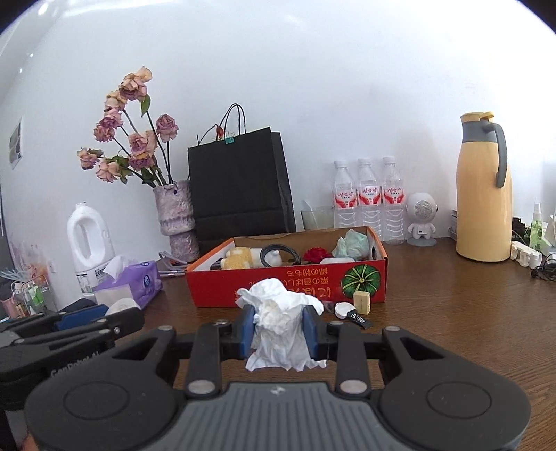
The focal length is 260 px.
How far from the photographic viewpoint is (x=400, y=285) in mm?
406

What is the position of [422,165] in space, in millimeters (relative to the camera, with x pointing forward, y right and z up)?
(589, 385, 227)

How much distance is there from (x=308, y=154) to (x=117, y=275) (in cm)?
54.9

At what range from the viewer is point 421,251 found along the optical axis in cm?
54.2

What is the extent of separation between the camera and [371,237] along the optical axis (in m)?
0.488

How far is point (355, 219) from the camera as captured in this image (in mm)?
631

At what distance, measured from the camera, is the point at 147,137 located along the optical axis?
1.828 ft

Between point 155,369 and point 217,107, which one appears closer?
point 155,369

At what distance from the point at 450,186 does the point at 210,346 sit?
0.736 meters

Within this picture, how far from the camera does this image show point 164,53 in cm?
65.4

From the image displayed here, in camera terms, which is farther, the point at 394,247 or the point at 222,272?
the point at 394,247

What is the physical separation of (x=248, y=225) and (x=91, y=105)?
0.968 m

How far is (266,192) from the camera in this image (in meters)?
0.604

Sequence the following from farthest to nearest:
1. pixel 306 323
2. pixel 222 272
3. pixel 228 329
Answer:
pixel 222 272 > pixel 306 323 > pixel 228 329

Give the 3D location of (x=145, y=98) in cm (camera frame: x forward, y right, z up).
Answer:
(47.0, -31.4, 35.7)

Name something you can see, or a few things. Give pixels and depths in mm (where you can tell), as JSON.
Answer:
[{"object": "crumpled white tissue", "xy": [281, 326], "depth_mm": 132}, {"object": "box", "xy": [262, 276]}, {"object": "yellow thermos", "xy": [485, 187], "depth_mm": 379}, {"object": "green cloth", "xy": [353, 243], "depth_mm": 523}, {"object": "white cap", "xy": [342, 309], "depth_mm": 348}, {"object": "wooden table", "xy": [452, 312], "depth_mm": 296}]

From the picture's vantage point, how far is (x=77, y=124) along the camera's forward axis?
832 mm

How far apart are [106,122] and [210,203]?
1.214 ft
